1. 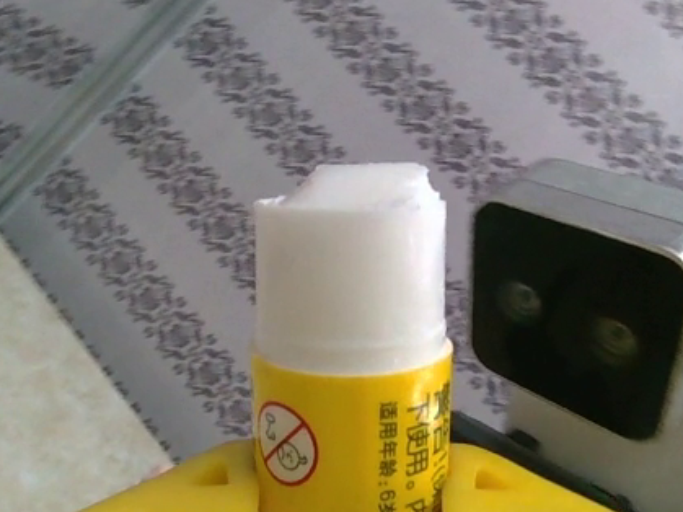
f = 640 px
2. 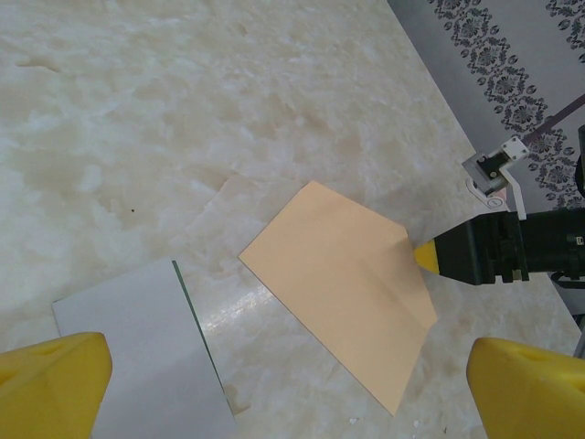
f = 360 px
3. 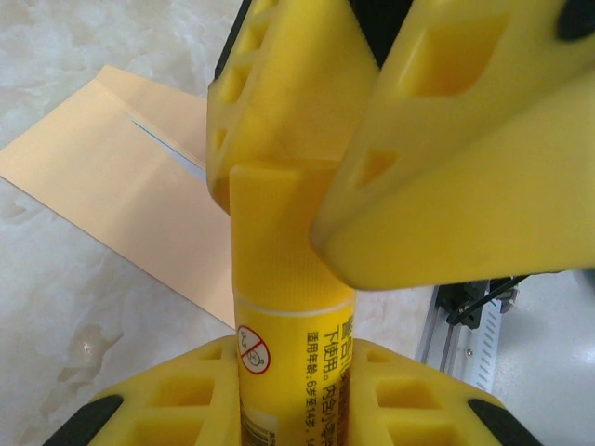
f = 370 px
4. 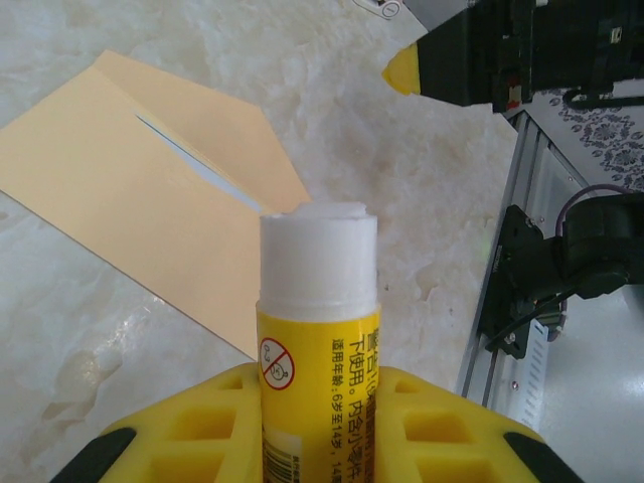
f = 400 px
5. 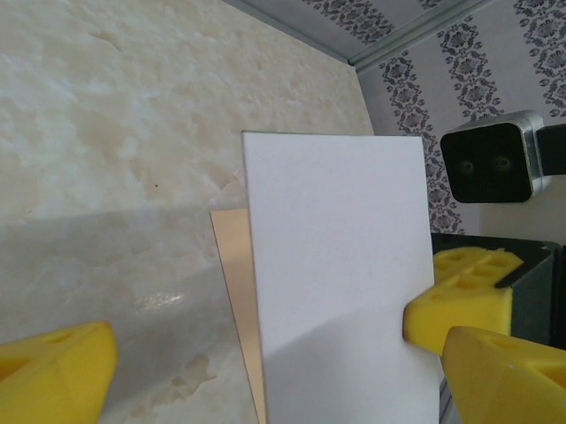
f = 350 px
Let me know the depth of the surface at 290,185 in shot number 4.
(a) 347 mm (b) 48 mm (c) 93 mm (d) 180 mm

a

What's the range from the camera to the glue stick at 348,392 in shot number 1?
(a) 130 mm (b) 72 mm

b

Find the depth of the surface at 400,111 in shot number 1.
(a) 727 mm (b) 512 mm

a

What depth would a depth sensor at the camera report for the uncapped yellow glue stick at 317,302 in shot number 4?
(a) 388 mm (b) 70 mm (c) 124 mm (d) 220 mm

b

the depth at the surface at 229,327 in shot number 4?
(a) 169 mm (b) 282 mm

b

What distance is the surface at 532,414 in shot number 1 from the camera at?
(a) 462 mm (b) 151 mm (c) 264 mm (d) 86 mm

b

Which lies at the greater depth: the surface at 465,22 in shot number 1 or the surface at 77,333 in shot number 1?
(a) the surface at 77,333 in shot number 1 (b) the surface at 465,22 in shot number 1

a

